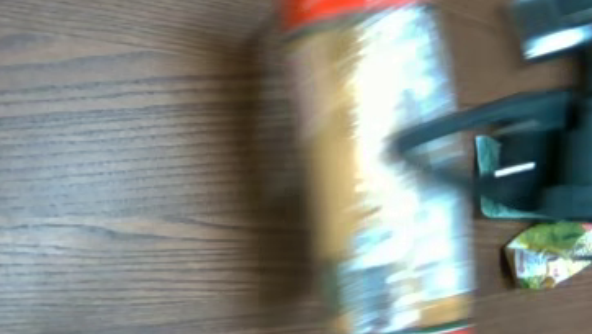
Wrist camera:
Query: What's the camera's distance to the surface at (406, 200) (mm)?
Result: 286 millimetres.
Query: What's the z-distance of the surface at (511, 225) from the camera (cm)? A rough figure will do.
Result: 57 centimetres.
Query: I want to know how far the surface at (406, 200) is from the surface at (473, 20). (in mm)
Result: 371 millimetres.
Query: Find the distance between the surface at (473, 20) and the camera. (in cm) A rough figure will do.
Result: 59 centimetres.
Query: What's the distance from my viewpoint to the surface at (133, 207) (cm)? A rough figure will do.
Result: 35 centimetres.
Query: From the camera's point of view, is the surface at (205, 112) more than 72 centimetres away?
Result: Nope.
